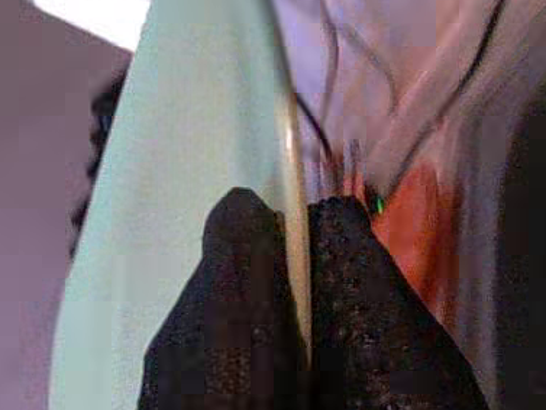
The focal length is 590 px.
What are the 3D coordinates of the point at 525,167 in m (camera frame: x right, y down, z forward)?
(0.154, -0.023, 0.359)

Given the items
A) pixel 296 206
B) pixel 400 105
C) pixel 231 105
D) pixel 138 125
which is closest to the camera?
pixel 296 206

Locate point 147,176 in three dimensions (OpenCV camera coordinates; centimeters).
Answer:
(-4.3, -1.0, 19.6)

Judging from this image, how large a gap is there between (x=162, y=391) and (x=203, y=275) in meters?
0.016

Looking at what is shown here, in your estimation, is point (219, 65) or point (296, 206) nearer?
point (296, 206)

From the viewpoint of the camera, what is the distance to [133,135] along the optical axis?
21.1 centimetres

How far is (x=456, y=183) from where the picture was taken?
0.387 meters

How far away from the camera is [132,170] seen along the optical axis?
0.211m

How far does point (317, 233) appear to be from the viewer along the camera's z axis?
8.2cm

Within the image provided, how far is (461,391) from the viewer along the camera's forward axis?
0.205 feet

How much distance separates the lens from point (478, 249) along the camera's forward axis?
35.0 cm

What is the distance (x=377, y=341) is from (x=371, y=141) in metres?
0.519

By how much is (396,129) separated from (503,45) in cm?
15.6

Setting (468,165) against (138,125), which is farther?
(468,165)

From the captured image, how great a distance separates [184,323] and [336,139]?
1.693ft

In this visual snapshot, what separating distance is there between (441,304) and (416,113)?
22.8 cm

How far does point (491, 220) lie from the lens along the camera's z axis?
0.354 meters

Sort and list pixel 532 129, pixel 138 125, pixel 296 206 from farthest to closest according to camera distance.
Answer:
pixel 532 129, pixel 138 125, pixel 296 206

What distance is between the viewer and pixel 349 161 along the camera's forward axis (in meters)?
0.584

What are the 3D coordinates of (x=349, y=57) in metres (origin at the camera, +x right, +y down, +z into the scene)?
(0.069, -0.133, 0.518)

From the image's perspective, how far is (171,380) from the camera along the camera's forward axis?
64 millimetres

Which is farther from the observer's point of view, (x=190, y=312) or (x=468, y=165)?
(x=468, y=165)
